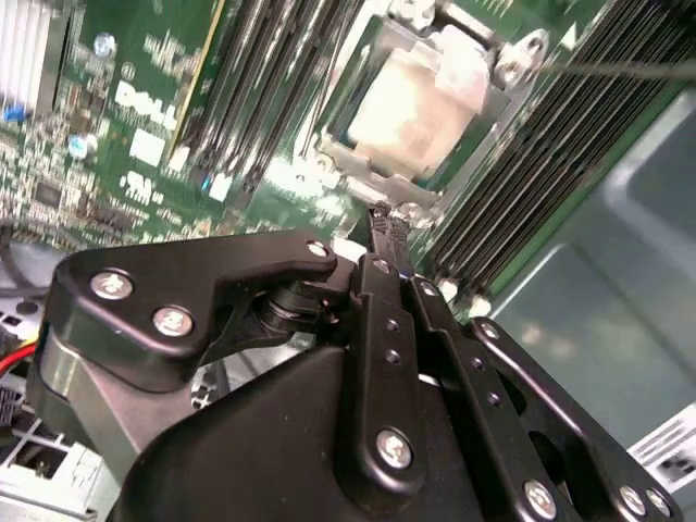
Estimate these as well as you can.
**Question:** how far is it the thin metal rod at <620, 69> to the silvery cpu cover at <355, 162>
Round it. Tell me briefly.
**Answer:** Just about 11 cm.

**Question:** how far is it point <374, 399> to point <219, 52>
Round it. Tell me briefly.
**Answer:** Just about 15 cm.

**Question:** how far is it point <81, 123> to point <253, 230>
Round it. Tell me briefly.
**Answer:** Just about 9 cm.

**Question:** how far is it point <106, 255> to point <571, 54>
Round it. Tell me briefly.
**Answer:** Just about 18 cm.

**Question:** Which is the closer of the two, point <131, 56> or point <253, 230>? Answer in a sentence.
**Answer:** Point <131, 56> sits closer.

